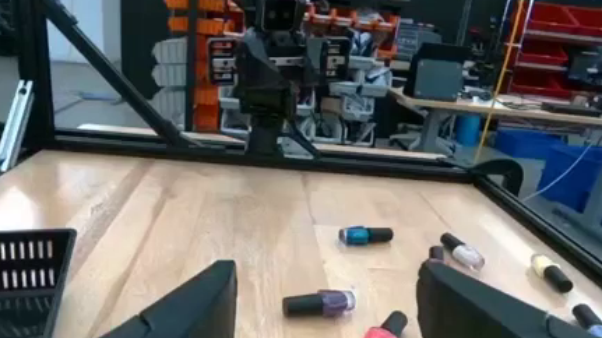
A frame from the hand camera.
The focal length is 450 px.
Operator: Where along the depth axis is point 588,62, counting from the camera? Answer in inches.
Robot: 102.5 in
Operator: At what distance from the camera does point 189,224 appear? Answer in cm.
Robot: 44.6 cm
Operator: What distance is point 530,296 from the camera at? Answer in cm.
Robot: 42.1 cm
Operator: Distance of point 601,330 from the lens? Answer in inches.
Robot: 14.5 in
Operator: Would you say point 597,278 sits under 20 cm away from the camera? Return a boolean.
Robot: false
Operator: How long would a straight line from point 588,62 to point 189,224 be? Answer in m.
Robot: 2.823 m
